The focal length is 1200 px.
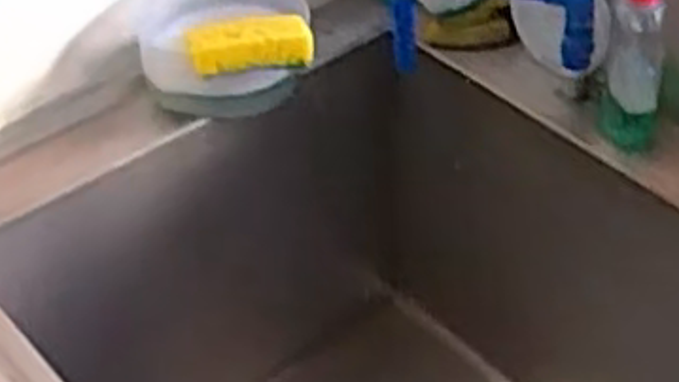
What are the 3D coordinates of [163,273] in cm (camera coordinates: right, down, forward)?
(-18.5, 8.7, 128.1)

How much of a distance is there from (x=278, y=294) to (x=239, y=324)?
55 mm

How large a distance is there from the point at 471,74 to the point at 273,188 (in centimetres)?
26.4

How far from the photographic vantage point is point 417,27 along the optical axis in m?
1.141

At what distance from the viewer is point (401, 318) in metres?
1.271

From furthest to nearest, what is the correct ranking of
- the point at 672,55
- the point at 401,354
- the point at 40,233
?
1. the point at 401,354
2. the point at 40,233
3. the point at 672,55

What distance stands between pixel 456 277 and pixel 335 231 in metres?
0.138

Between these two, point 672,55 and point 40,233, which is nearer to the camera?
point 672,55

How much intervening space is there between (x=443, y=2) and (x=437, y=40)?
39 millimetres

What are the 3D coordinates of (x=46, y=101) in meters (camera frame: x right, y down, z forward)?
(-0.255, -0.078, 1.066)

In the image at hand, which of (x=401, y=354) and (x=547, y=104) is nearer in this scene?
(x=547, y=104)

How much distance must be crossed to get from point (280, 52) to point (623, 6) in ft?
0.926

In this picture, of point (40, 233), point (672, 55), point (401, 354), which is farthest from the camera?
point (401, 354)

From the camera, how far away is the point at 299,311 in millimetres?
1293

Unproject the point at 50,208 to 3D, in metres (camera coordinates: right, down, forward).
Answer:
(-0.247, 0.015, 1.046)

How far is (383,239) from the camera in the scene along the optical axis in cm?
125.2

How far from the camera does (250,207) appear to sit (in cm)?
126.9

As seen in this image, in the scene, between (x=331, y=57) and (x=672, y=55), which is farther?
(x=331, y=57)

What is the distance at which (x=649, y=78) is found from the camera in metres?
0.936

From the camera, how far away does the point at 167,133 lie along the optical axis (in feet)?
3.487

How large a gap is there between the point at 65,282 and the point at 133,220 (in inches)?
3.42

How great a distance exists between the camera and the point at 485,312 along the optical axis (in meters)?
1.231

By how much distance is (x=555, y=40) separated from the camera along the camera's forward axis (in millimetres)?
1092
